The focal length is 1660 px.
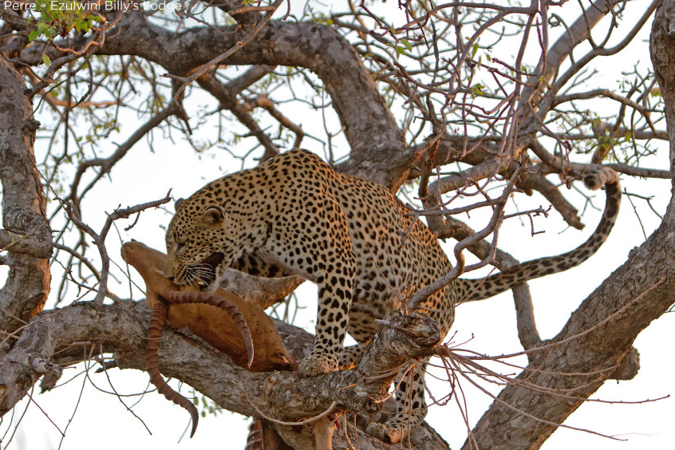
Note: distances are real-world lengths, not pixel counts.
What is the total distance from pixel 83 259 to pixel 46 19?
1.78 m

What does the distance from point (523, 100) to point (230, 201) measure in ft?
15.6

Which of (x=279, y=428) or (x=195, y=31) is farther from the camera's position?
(x=195, y=31)

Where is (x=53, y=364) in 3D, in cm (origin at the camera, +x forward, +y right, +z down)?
(1003, -173, 84)

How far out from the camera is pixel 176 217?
570 inches

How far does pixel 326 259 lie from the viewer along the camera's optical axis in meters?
13.2

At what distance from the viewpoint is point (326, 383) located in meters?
10.6

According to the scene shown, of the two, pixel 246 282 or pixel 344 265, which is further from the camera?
pixel 246 282

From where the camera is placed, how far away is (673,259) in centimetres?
1119

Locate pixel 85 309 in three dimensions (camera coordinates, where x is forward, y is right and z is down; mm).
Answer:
(11445, -1741, 582)

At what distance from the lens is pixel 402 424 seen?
1131cm

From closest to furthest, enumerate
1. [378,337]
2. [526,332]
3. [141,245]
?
[378,337] < [141,245] < [526,332]

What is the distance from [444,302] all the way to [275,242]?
2214mm

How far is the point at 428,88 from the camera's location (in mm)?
8897

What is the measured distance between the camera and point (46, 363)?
32.8ft

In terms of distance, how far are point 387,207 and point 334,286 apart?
2311mm

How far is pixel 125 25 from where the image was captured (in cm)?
1838

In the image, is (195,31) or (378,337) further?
(195,31)

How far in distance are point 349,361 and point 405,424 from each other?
148 centimetres

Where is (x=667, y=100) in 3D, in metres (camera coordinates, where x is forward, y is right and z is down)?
(11.62, 2.30, -0.87)

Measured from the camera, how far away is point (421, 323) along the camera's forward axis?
833cm

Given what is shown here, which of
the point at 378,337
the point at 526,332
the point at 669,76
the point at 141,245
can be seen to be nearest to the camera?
the point at 378,337

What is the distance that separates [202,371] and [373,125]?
5.90 m
